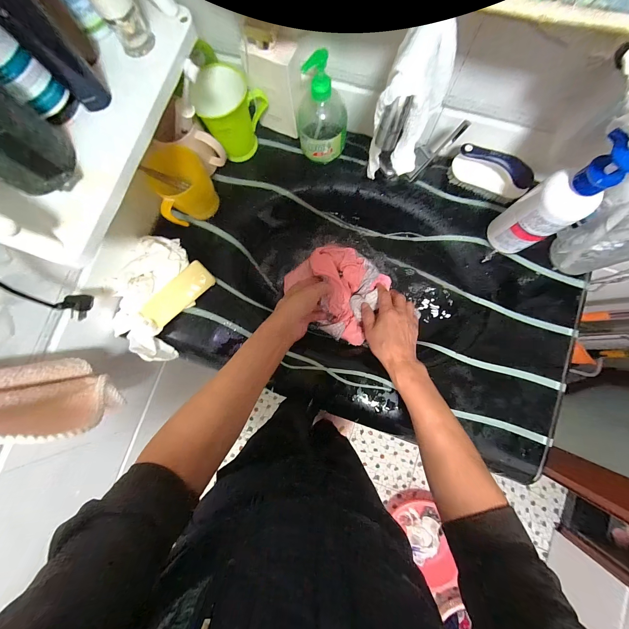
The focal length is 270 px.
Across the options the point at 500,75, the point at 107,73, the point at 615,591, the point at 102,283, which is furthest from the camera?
the point at 615,591

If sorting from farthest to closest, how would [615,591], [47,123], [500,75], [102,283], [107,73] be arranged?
[615,591] → [102,283] → [500,75] → [107,73] → [47,123]

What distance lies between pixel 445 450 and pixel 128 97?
1.956 feet

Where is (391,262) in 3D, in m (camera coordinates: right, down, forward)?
(0.154, -0.104, 0.543)

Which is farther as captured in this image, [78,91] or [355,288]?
[355,288]

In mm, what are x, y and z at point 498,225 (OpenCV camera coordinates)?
(316, -153, 467)

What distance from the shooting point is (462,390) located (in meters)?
0.453

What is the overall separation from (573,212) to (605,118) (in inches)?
4.16

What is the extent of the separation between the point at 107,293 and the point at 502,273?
700 mm

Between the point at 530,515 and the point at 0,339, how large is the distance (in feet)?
5.608

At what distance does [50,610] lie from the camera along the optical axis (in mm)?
189

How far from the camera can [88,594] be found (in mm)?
212

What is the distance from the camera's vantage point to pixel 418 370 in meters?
0.405

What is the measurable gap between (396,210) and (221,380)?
440 mm

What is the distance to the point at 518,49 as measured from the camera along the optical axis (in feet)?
1.091

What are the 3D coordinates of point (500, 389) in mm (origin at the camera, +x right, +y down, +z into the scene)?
(310, 125, 452)

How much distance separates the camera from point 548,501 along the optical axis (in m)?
1.122

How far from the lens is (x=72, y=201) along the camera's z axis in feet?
0.954

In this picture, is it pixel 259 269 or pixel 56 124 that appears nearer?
pixel 56 124

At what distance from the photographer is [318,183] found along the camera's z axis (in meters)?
0.540

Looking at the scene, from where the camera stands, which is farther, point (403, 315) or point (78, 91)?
point (403, 315)

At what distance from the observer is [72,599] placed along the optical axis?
0.201 m

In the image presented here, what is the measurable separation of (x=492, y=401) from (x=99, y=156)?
0.652m
